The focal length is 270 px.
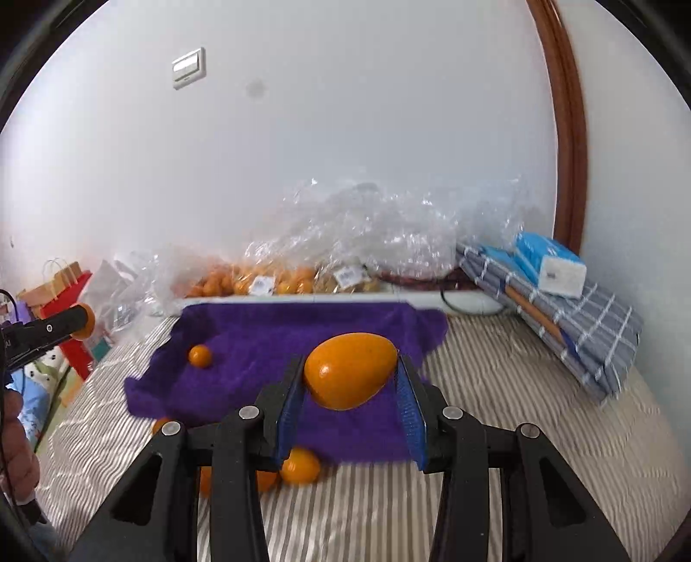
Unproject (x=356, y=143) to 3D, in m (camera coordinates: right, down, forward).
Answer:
(0.010, -0.276, 0.437)

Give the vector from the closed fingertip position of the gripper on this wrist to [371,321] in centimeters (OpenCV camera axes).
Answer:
(2.6, 0.0, 22.0)

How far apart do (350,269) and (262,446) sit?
0.380m

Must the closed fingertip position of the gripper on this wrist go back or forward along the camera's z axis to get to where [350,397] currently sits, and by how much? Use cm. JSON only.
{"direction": "back", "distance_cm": 2.6}

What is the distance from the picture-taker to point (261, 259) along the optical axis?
49.3cm

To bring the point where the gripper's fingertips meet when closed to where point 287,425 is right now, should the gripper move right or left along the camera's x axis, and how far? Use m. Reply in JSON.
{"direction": "left", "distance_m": 0.022}

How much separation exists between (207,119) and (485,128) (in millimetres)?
563

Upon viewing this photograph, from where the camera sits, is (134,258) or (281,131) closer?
(134,258)

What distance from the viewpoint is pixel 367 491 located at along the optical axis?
175mm

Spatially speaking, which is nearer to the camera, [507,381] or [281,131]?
[507,381]

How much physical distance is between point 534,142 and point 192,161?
73.2cm

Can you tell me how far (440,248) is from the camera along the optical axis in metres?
0.397

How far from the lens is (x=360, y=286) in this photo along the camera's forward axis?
420 millimetres

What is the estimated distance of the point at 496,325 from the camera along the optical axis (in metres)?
0.339

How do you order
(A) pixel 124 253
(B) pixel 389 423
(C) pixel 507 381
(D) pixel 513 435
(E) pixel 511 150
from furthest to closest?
(A) pixel 124 253 > (E) pixel 511 150 > (C) pixel 507 381 > (B) pixel 389 423 > (D) pixel 513 435

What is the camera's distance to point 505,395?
23.7cm

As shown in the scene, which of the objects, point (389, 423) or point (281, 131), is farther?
point (281, 131)

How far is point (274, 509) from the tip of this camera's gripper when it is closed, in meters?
0.160

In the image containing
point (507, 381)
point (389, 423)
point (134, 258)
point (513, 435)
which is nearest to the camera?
point (513, 435)

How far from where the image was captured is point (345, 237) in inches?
18.41

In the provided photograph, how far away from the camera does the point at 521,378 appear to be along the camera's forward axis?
0.251 metres

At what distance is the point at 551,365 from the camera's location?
0.839 feet

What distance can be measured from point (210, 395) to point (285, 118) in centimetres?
47.8

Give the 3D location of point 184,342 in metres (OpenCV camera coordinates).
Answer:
(-0.241, 0.071, 0.329)

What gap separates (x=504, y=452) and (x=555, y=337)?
26.7cm

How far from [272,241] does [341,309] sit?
0.759ft

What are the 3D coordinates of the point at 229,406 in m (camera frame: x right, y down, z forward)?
(-0.135, 0.126, 0.256)
